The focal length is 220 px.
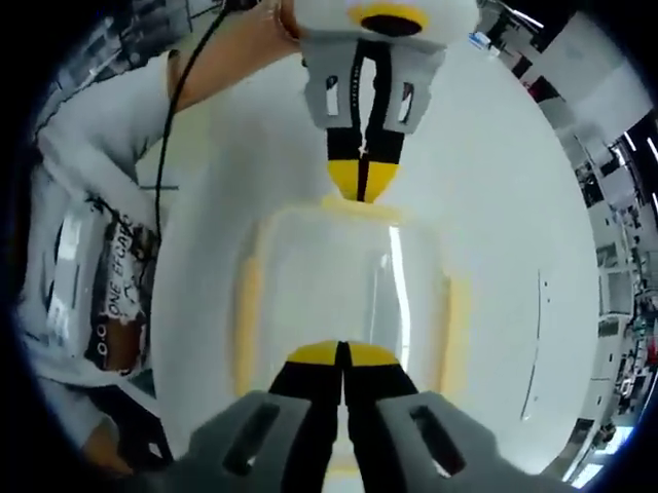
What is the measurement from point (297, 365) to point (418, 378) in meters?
0.183

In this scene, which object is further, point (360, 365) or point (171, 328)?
point (171, 328)

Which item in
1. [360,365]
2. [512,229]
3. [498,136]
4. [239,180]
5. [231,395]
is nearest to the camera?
[360,365]

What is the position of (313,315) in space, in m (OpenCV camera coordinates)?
(-0.027, 0.065, 0.198)

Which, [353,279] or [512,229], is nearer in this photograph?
[353,279]

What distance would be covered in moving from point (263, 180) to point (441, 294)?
241 millimetres

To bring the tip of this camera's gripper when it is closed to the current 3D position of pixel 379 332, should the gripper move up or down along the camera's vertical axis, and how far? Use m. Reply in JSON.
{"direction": "down", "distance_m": 0.030}

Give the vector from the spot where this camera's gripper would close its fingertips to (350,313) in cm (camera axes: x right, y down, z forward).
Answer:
(-0.3, 0.9, 7.7)

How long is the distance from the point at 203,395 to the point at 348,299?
0.195 meters

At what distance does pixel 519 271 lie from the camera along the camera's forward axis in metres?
0.257

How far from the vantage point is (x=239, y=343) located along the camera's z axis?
0.587ft

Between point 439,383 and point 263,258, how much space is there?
9.54 inches

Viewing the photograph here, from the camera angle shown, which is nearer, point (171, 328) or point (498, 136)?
point (171, 328)

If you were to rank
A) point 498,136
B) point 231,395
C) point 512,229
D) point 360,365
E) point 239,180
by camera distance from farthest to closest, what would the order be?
point 498,136 → point 512,229 → point 239,180 → point 231,395 → point 360,365

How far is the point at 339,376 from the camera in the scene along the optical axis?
7.6 cm

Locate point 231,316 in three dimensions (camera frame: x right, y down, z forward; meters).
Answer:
(-0.107, 0.068, 0.184)

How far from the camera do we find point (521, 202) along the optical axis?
300mm

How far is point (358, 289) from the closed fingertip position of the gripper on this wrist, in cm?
8.6

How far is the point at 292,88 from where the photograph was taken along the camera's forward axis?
0.277 metres

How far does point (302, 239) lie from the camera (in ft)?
0.708

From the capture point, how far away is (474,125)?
13.09 inches

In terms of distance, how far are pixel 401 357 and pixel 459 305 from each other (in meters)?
0.094

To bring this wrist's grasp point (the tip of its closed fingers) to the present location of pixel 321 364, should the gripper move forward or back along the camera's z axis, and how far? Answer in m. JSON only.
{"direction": "back", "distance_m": 0.046}

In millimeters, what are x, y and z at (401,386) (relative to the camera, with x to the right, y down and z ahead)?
(22, 52, 67)

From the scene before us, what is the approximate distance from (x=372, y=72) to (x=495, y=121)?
1.058 ft

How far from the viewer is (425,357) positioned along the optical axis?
20.4 cm

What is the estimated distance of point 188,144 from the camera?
0.746 feet
